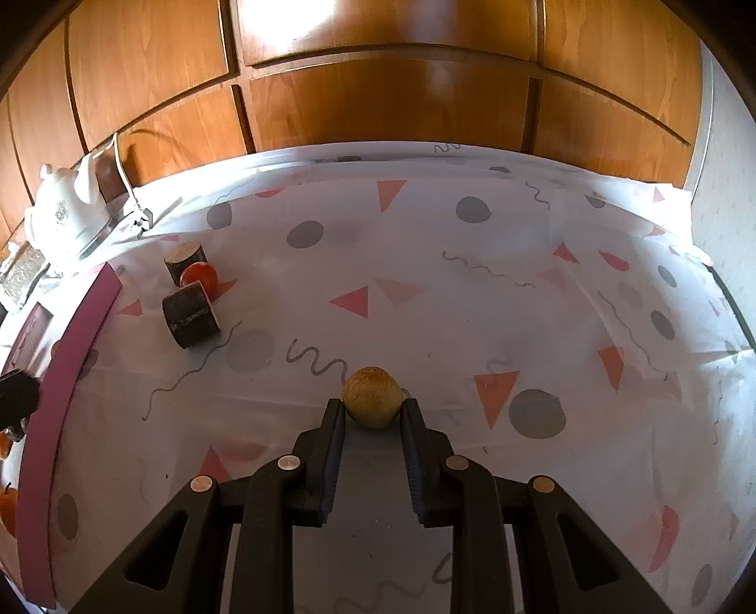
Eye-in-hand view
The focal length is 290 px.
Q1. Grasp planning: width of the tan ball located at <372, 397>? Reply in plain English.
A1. Somewhere near 25 mm.

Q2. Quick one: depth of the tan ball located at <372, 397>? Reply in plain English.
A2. Estimated at 112 mm.

